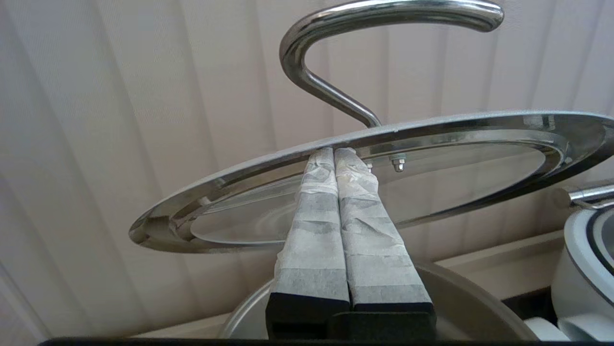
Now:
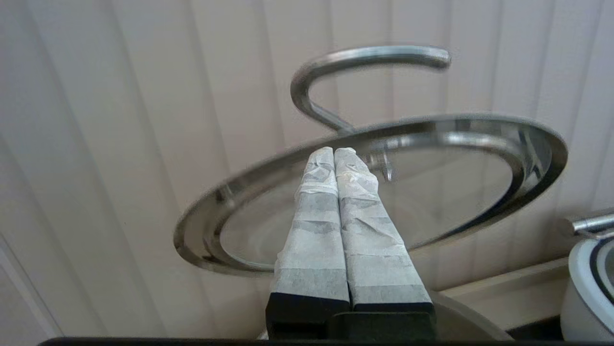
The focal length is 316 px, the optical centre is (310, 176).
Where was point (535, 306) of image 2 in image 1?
[526, 279]
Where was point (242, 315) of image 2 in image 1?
[224, 285]
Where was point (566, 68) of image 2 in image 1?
[576, 26]
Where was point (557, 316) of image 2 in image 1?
[547, 288]
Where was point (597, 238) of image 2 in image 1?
[594, 208]
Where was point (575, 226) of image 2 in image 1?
[572, 196]
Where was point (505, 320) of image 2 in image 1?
[496, 292]
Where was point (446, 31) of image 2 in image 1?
out of view
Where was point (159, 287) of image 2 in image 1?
[133, 255]
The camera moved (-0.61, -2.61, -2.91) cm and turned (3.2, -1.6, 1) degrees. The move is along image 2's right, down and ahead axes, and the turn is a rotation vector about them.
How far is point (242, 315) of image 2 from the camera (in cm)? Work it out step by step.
Match in image 1: (224, 285)
Lens distortion: small
With the camera's turn undone = (224, 285) rotated by (-3.2, 1.6, -1) degrees = (234, 306)
Disparity in y = 306 - 315 = -9 px, too small to triangulate
Estimated depth: about 47.7 cm
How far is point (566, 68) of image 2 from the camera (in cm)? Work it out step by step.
Match in image 1: (576, 26)
Lens distortion: small
With the camera's turn undone = (576, 26) rotated by (-3.2, 1.6, -1) degrees = (582, 39)
Disparity in y = 39 - 68 = -29 px
Pixels from centre = 39 - 176 = -137 px
Depth = (focal length * move down - pixels from centre * move ahead) / disparity = (316 * (-2.61) - (-137) * (-2.91)) / (-29) = (-824.76 - 398.67) / (-29) = -1223.43 / (-29) = 42.2 cm
